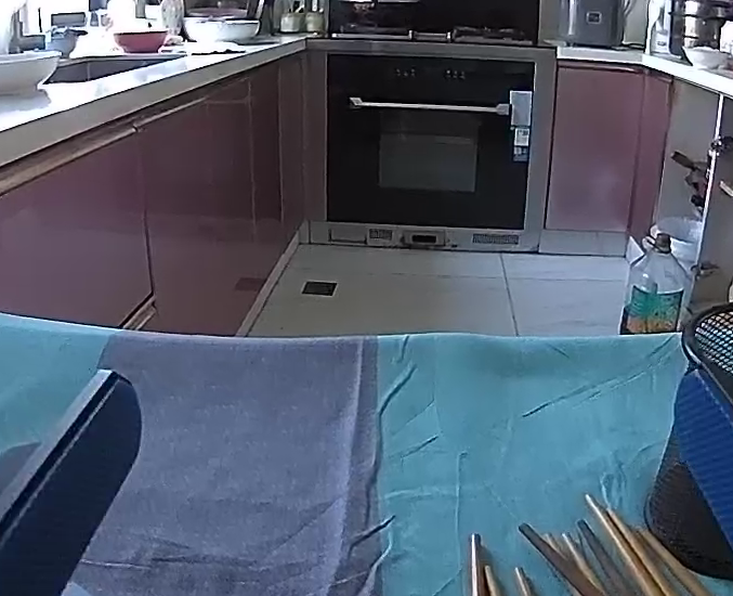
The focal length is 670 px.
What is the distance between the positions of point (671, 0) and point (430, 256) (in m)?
1.277

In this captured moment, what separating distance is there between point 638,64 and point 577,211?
1.964 feet

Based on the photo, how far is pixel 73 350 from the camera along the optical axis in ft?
1.273

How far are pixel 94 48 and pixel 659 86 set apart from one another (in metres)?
1.811

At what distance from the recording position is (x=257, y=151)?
181.1 cm

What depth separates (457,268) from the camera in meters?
2.367

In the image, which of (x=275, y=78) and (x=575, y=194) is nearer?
(x=275, y=78)

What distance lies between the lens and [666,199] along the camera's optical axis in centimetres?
201.0

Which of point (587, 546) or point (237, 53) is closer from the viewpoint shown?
point (587, 546)

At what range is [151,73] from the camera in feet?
3.788

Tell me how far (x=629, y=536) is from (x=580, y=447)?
6.9cm

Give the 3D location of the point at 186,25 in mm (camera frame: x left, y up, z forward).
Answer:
(589, 852, 1952)

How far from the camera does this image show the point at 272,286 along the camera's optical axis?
216.9 centimetres

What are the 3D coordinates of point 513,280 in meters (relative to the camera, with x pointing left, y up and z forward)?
(-0.511, 0.057, 2.287)

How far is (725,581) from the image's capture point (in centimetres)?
23.5

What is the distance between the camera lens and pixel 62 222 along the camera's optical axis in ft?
2.683

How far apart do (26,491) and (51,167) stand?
0.803 m

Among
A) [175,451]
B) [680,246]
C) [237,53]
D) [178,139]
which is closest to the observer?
[175,451]

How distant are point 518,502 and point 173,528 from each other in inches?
6.07

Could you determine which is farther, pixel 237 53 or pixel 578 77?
pixel 578 77

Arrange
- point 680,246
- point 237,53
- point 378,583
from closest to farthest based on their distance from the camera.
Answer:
point 378,583, point 237,53, point 680,246

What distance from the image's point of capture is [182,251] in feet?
4.243

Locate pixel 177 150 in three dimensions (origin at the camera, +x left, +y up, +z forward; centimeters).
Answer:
(36.3, 27.2, 120.9)
